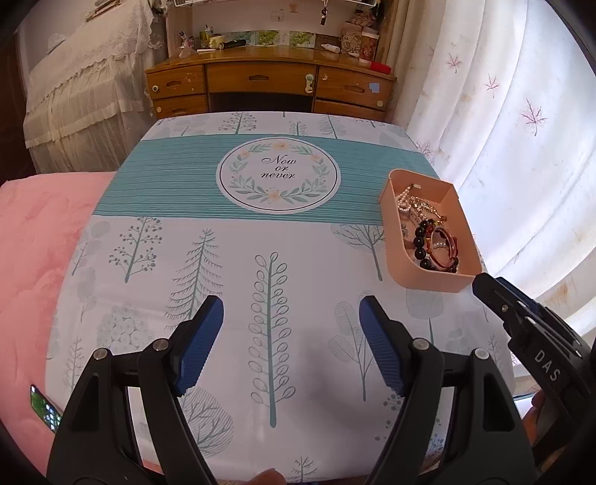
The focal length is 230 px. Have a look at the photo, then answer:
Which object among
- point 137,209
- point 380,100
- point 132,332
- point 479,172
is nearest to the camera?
point 132,332

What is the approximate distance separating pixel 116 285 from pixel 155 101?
1106 millimetres

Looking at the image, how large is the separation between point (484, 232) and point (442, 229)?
0.836 ft

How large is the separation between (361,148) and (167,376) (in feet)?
1.548

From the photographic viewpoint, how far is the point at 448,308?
0.233 m

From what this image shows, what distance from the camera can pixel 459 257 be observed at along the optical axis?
10.66 inches

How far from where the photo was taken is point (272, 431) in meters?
0.153

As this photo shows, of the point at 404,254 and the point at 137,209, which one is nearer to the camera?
the point at 404,254

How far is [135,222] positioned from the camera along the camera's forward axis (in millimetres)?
283

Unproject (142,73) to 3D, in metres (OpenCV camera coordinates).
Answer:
(-0.802, -0.861, 0.796)

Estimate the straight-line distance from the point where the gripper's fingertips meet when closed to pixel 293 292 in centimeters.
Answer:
11.5

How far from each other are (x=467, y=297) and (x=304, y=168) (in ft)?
1.074

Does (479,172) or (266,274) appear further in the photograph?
(479,172)

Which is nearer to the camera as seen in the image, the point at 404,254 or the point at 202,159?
the point at 404,254

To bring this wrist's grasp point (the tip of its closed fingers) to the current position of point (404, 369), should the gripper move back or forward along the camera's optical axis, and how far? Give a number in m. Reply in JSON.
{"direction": "back", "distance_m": 0.071}

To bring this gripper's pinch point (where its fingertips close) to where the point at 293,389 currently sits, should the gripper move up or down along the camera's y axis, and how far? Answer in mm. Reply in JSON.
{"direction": "down", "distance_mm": 111}

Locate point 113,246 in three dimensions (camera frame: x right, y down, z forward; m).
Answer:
(-0.257, 0.018, 0.255)

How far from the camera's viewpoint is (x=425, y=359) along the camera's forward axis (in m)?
0.060

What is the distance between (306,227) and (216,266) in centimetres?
12.4

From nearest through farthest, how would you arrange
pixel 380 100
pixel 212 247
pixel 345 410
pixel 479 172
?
pixel 345 410 → pixel 212 247 → pixel 479 172 → pixel 380 100

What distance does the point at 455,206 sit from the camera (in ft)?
0.975

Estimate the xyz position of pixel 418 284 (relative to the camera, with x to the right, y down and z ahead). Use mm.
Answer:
(151, 59, 238)

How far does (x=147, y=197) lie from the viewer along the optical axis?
313 mm

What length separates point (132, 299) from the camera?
0.709ft

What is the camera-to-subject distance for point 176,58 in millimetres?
847

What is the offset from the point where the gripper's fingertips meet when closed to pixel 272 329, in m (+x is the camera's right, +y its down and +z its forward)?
(-0.020, 0.061, 0.085)

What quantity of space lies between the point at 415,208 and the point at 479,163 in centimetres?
24.6
